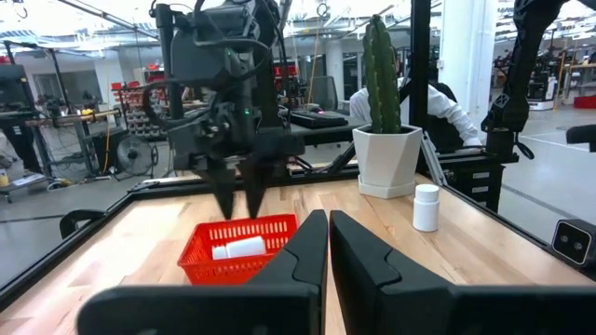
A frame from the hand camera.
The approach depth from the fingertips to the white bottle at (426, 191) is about 34cm.
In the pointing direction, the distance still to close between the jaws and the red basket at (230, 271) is 20cm.
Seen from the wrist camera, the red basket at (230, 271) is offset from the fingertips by 9cm left.
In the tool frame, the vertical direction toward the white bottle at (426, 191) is down.
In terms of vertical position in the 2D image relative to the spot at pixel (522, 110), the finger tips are further down.
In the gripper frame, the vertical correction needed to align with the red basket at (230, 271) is 18cm down.
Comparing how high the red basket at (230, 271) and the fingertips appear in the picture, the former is lower.
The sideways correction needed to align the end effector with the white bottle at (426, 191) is 19cm right.
